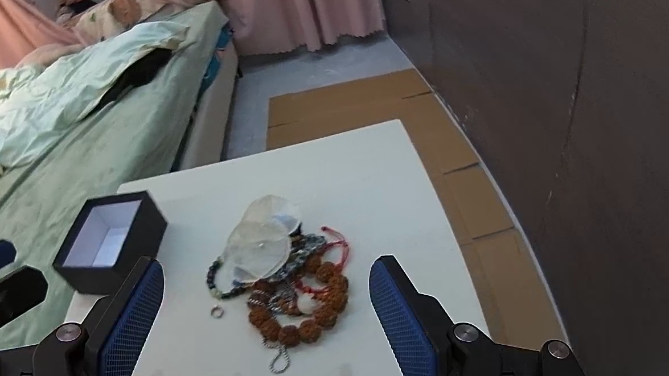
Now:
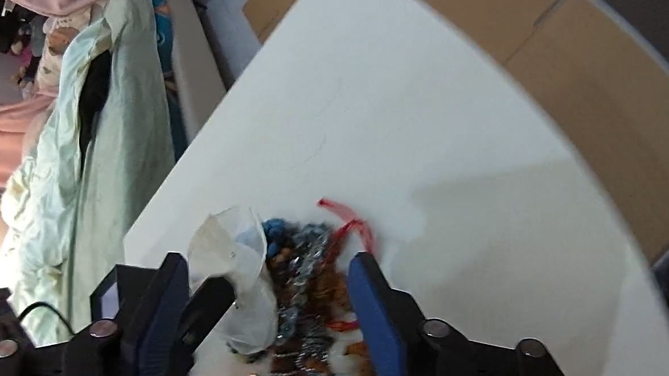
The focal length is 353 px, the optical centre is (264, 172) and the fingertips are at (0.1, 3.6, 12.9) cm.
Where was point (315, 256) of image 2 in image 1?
[316, 246]
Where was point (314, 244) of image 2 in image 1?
[312, 242]
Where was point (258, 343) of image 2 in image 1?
[259, 274]
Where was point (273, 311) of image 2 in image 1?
[285, 257]
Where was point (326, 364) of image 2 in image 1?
[290, 306]
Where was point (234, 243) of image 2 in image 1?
[272, 218]
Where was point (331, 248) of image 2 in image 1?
[322, 248]
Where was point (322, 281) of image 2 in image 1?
[312, 260]
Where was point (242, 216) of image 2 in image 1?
[288, 206]
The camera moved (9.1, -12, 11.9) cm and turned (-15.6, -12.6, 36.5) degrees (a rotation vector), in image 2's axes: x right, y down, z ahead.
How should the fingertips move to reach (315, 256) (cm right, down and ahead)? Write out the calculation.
Same point in image 1: (316, 246)
Lens distortion: small
Without the rotation = (316, 246) rotated by (15.6, 12.6, -36.5) degrees = (400, 83)
Shift in y = 83 - 256 = -173 px
Pixels from centre = 83 - 172 = -89 px
Depth = (focal length * move down - pixels from centre * move ahead) / shift = (353 * (-12) - (-89) * 11.9) / (-173) = (-4236 - (-1059.1)) / (-173) = -3176.9 / (-173) = 18.4 cm
Right of the camera: about 2.7 cm
Down from the camera: about 4.6 cm
From the fingertips = (right, down, depth) - fingertips = (2.7, 4.6, 18.4) - (0.1, 3.6, 12.9) = (2.6, 1.0, 5.5) cm
Between the fingers? no
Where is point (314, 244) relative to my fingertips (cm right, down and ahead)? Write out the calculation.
Same point in image 1: (312, 242)
Lens distortion: small
Without the rotation = (312, 242) rotated by (15.6, 12.6, -36.5) degrees = (394, 82)
Shift in y = 82 - 244 = -162 px
Pixels from centre = 82 - 172 = -90 px
Depth = (focal length * move down - pixels from centre * move ahead) / shift = (353 * (-12) - (-90) * 11.9) / (-162) = (-4236 - (-1071)) / (-162) = -3165 / (-162) = 19.5 cm
Right of the camera = (x - centre x) * depth / focal length = (314 - 264) * 19.5 / 353 = 2.8 cm
Down from the camera = (y - centre y) * depth / focal length = (244 - 172) * 19.5 / 353 = 4.0 cm
From the fingertips = (right, down, depth) - fingertips = (2.8, 4.0, 19.5) - (0.1, 3.6, 12.9) = (2.7, 0.4, 6.6) cm
Between the fingers? no
